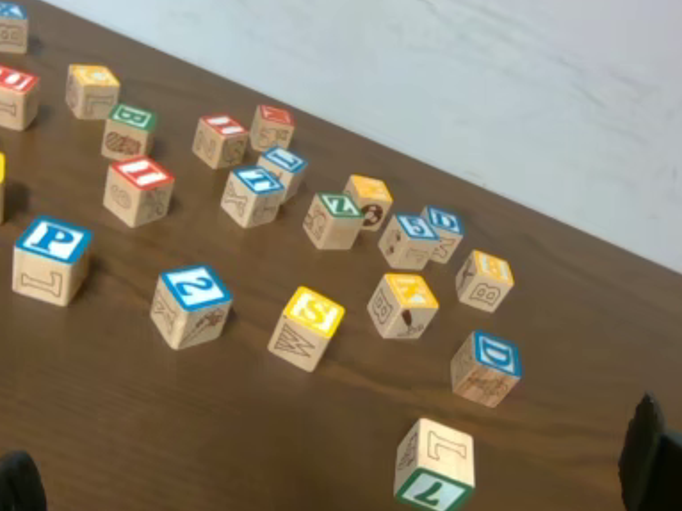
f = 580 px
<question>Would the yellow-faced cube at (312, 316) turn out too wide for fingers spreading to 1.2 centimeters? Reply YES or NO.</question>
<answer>YES</answer>
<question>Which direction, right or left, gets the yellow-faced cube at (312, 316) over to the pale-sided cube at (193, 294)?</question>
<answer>left</answer>
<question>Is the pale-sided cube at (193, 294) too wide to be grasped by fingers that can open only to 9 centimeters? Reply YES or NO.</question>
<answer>NO</answer>
